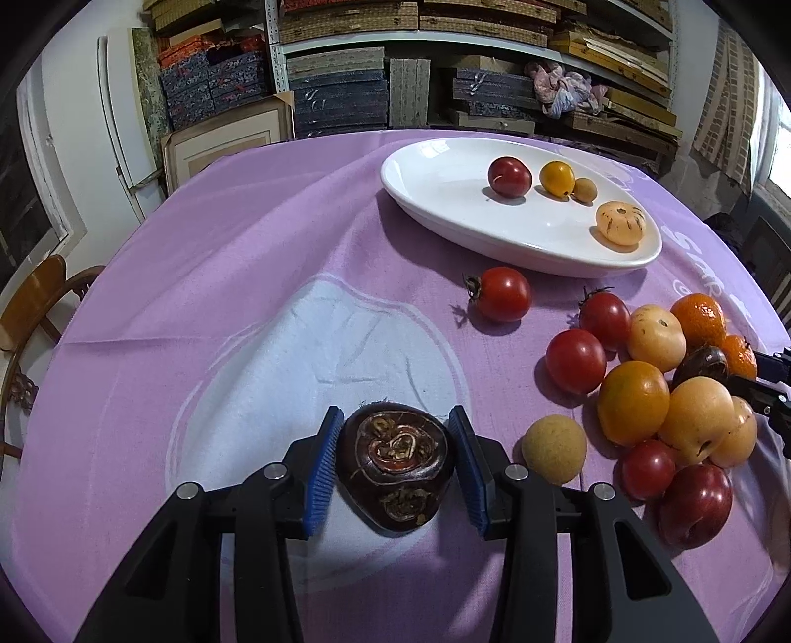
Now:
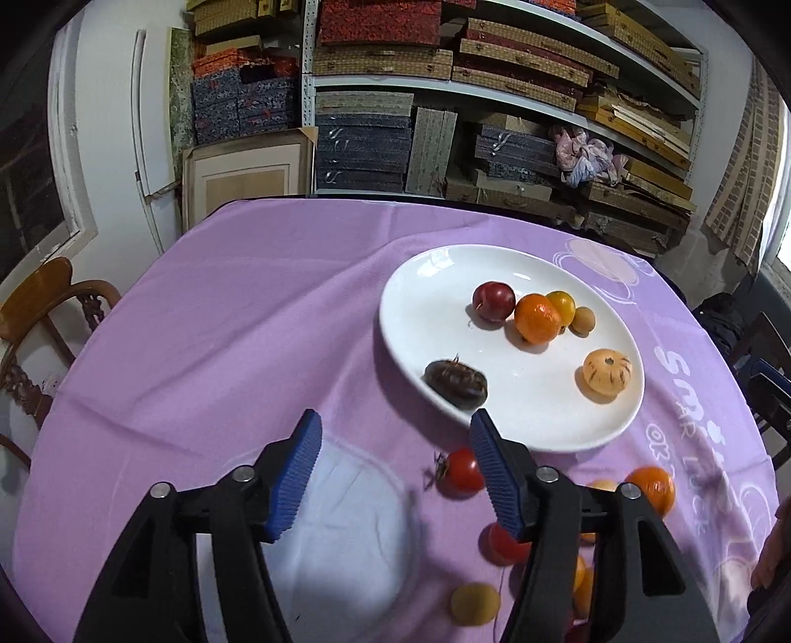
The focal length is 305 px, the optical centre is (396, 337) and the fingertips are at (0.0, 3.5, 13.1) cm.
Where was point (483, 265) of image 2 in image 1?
[481, 152]
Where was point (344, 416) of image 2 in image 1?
[356, 269]
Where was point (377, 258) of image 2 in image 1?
[373, 158]
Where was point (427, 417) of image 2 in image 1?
[447, 261]
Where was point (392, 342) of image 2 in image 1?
[402, 194]
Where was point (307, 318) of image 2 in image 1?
[307, 208]
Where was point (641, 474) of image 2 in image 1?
[686, 297]
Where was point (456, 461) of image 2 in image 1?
[489, 279]
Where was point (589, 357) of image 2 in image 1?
[601, 209]
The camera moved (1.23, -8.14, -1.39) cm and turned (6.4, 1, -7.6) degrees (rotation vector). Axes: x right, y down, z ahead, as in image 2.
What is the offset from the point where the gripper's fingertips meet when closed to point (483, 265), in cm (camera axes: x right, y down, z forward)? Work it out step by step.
Match in image 1: (481, 152)
Lens distortion: too large to triangulate
Depth ≈ 33.6 cm
Right of the camera ≈ 10.0 cm
Down from the camera ≈ -8.3 cm
From the fingertips = (right, down, depth) - fingertips = (10.0, -8.3, 33.6) - (0.0, 3.5, 13.1) = (10.0, -11.8, 20.5) cm
Is that point where the fingertips would close? no
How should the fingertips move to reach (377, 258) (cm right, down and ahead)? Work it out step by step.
Match in image 1: (373, 158)
Lens distortion: too large to triangulate
Depth ≈ 33.5 cm
Right of the camera ≈ -2.1 cm
Down from the camera ≈ -8.9 cm
From the fingertips = (right, down, depth) - fingertips = (-2.1, -8.9, 33.5) - (0.0, 3.5, 13.1) = (-2.1, -12.4, 20.4) cm
Is that point where the fingertips would close? no
